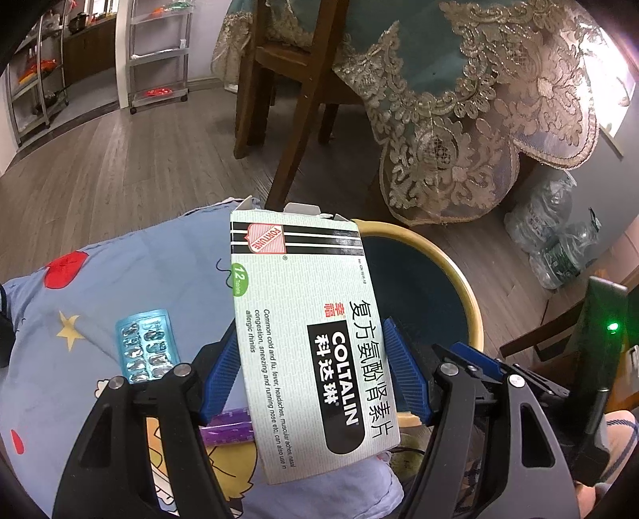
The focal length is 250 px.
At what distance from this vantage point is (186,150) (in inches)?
29.31

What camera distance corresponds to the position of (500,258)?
828mm

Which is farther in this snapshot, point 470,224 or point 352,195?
point 470,224

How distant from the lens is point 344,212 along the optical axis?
730mm

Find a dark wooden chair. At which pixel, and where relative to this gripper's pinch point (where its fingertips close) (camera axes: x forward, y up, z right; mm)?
(303, 119), offset (301, 316, -26)

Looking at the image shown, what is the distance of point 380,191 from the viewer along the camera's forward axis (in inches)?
14.06

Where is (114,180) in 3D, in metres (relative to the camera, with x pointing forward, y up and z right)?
(0.595, 0.277, -0.690)

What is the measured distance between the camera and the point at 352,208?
29.47 inches

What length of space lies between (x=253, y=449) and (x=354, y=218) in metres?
0.65

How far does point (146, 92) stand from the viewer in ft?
2.87

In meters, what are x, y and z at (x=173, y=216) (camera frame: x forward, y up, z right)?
(0.575, 0.120, -0.385)

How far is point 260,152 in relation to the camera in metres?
0.81

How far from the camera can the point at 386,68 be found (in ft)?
0.81

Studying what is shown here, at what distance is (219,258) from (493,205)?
0.35 m

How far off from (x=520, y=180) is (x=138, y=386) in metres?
1.52

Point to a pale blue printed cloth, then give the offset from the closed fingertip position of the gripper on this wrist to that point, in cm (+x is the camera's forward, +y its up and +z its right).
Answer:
(132, 288), offset (9.5, 0.4, -21.4)

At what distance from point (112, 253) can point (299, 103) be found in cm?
41.9

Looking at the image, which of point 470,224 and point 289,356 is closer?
point 289,356

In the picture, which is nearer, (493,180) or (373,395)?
(373,395)
